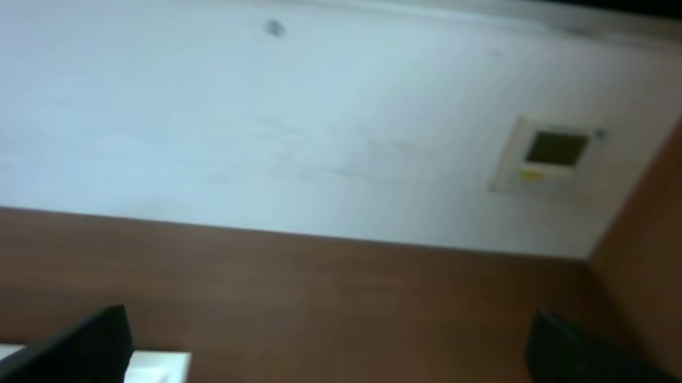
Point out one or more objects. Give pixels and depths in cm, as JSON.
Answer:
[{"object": "wall plate", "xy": [555, 150], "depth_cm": 60.9}]

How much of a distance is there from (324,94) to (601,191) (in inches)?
18.10

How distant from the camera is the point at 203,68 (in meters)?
0.52

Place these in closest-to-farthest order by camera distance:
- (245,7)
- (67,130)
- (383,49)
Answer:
1. (245,7)
2. (383,49)
3. (67,130)

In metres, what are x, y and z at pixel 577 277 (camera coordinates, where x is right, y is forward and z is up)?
(0.392, 0.708, -0.142)

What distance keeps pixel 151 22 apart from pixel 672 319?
76.9cm

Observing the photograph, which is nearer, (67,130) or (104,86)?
(104,86)

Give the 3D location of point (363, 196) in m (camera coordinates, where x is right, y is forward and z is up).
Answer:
(0.034, 0.650, -0.008)

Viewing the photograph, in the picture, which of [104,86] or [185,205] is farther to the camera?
[185,205]

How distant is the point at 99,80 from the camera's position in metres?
0.52

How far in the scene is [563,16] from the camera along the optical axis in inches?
20.10

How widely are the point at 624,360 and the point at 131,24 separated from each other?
0.56 m

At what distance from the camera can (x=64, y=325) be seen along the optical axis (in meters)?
0.50

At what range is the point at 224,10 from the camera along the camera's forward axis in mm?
477

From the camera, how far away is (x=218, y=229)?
2.173 feet

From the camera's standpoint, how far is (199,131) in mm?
570

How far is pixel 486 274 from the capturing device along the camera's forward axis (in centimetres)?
68.1

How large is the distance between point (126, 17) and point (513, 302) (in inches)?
25.98
